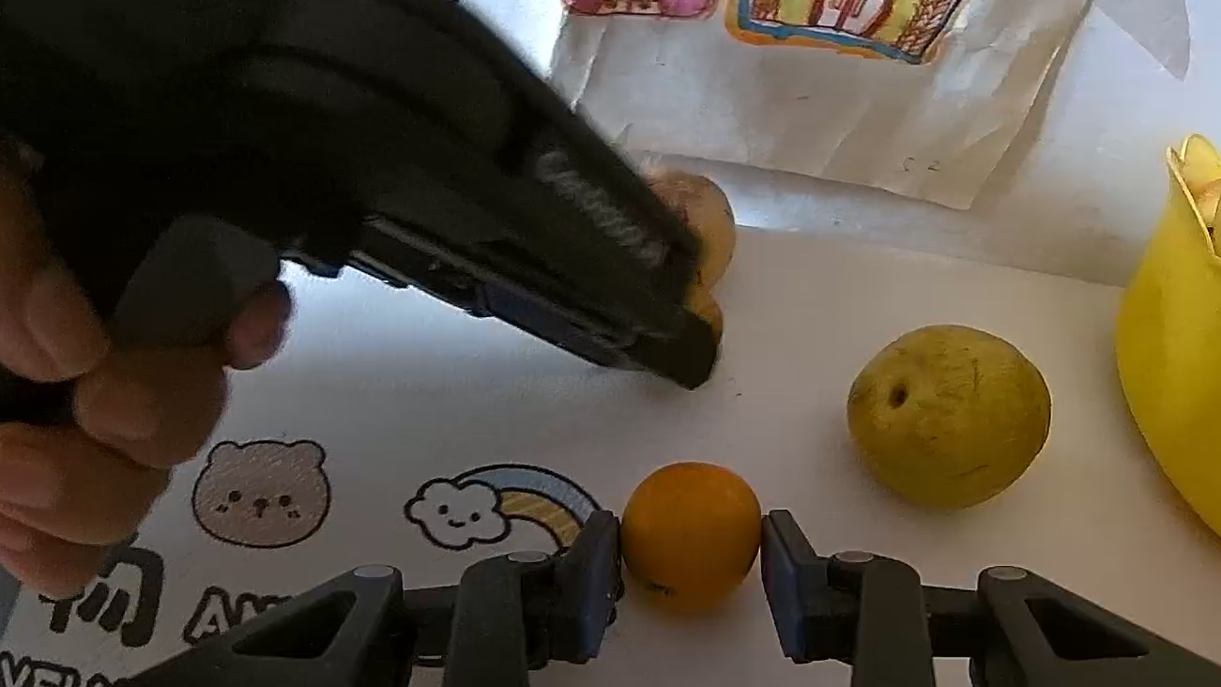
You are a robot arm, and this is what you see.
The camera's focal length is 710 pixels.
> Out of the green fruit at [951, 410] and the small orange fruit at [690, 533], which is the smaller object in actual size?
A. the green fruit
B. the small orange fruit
B. the small orange fruit
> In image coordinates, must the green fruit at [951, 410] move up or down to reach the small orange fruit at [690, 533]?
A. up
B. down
B. down
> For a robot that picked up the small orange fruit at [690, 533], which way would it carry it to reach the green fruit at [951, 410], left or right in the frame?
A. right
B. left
A. right
